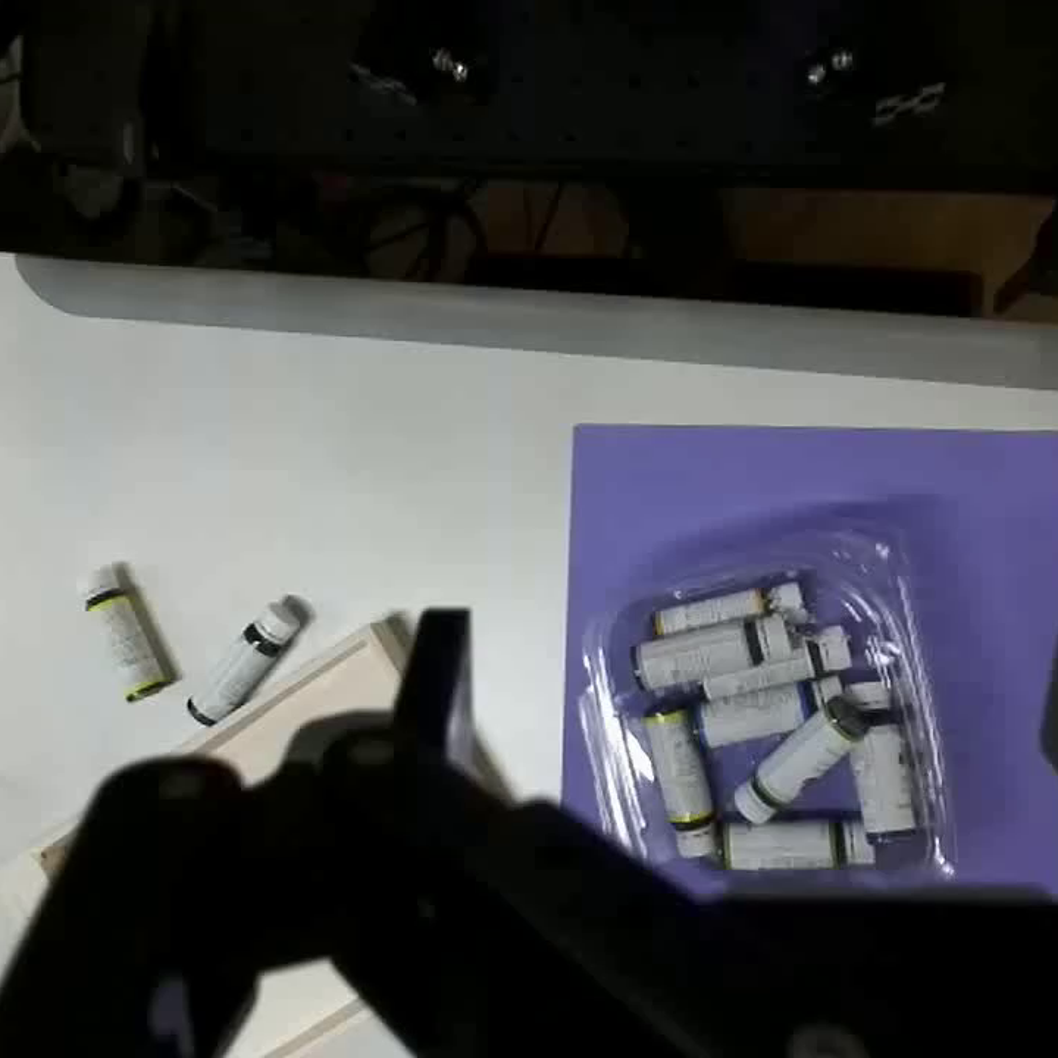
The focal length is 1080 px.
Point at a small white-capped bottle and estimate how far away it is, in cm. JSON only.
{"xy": [744, 604], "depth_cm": 54.3}
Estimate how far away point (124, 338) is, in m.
0.641
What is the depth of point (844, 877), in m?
0.547
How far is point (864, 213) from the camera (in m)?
1.243
